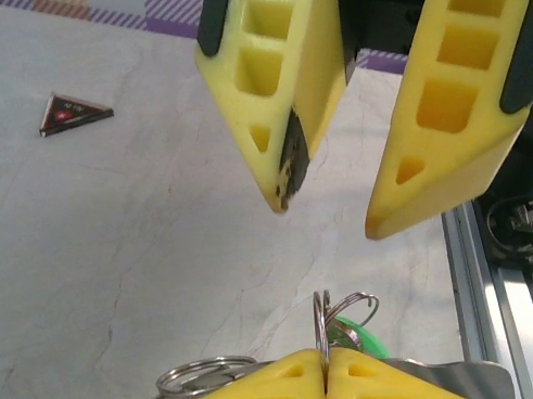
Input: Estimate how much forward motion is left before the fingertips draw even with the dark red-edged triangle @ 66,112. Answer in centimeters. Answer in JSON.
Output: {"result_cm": 35.1}
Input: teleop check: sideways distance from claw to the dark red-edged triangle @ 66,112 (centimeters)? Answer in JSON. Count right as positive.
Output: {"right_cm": -25.2}
